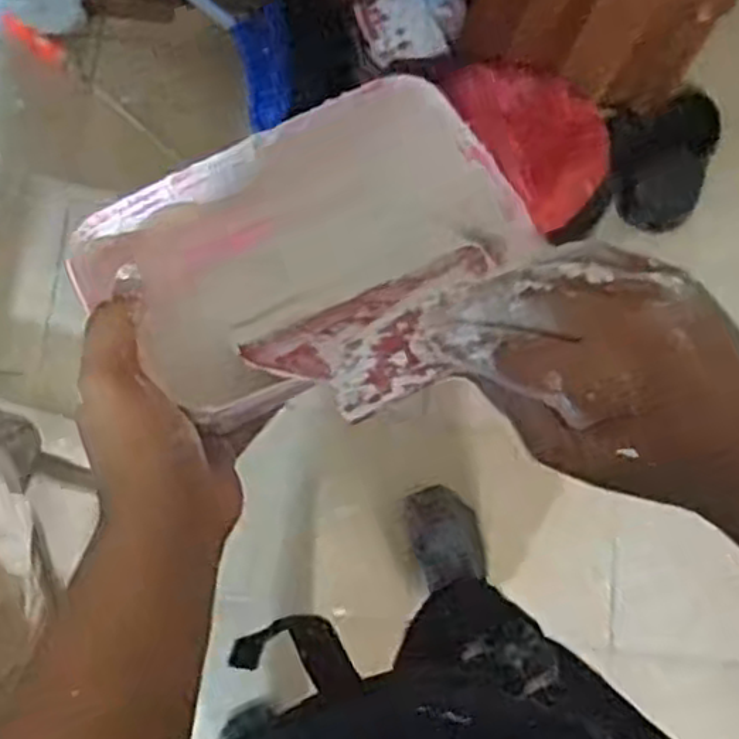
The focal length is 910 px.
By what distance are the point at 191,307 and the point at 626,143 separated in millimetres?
1199

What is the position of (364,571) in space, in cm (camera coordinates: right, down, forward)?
(-1.4, 31.0, 140.0)

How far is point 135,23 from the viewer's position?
4.712ft

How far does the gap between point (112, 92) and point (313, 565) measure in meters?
0.839

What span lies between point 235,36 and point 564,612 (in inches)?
39.25

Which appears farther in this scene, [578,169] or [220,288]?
[578,169]

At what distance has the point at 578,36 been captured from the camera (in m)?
1.446

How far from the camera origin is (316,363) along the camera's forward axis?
0.383 metres

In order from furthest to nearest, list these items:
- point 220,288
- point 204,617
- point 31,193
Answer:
point 31,193
point 220,288
point 204,617

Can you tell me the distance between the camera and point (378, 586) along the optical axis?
1.400 meters

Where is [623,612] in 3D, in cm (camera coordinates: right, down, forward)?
(35.3, 34.7, 134.6)

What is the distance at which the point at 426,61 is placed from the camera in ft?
4.519

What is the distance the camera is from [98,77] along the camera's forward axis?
1462mm

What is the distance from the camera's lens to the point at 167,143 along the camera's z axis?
149.2 centimetres

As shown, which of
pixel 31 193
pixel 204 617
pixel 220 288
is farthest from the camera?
pixel 31 193

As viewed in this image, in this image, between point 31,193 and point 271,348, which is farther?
point 31,193

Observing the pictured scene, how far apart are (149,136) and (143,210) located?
1.167 meters

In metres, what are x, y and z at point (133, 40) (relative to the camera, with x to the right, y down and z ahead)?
(-0.389, -0.538, 1.444)

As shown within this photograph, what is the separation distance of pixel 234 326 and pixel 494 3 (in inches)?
44.82

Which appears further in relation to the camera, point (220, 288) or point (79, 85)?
point (79, 85)

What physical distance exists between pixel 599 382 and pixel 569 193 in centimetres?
119.5

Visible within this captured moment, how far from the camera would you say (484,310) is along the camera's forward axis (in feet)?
1.156

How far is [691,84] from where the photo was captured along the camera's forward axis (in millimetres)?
1472
